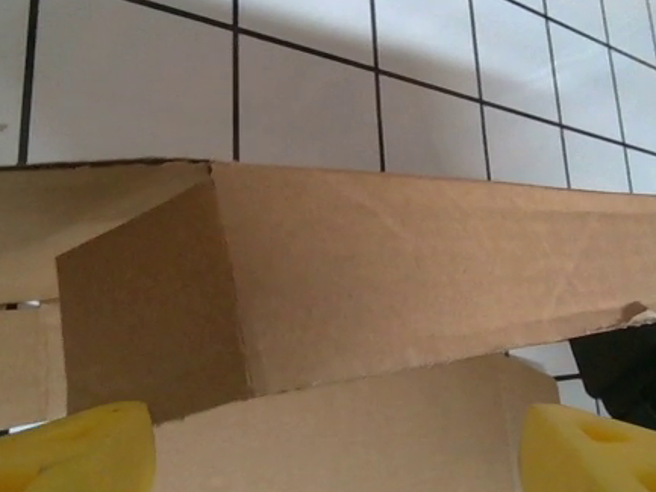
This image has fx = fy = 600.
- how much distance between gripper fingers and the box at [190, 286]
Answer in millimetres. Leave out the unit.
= 46
